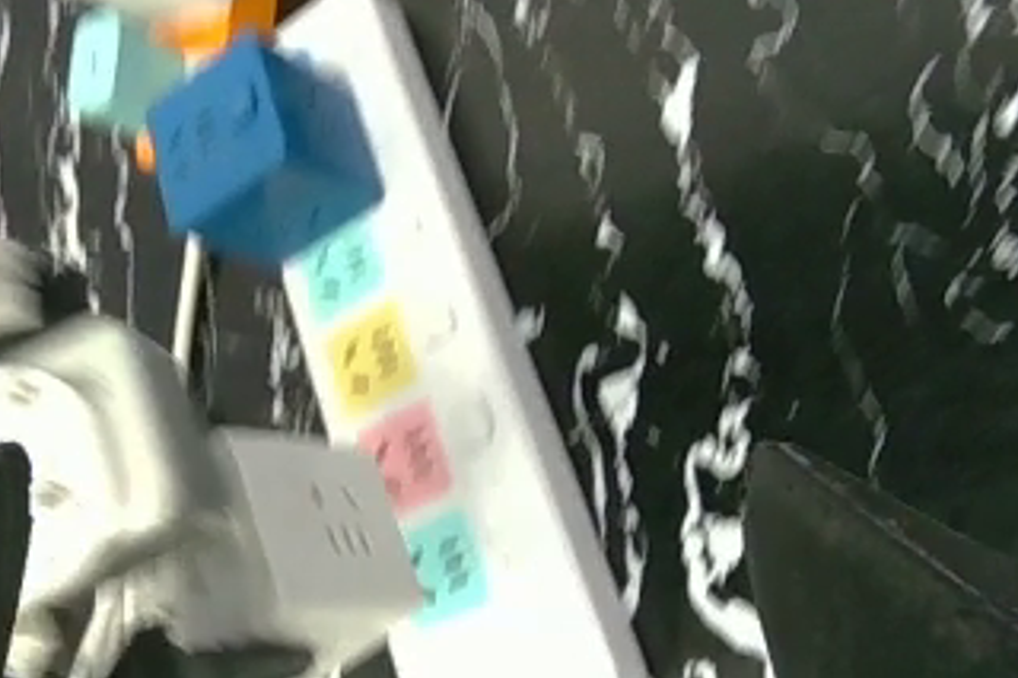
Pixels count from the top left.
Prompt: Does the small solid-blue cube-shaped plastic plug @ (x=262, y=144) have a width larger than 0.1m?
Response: no

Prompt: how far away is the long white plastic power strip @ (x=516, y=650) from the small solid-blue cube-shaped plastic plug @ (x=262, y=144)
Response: roughly 0.193m

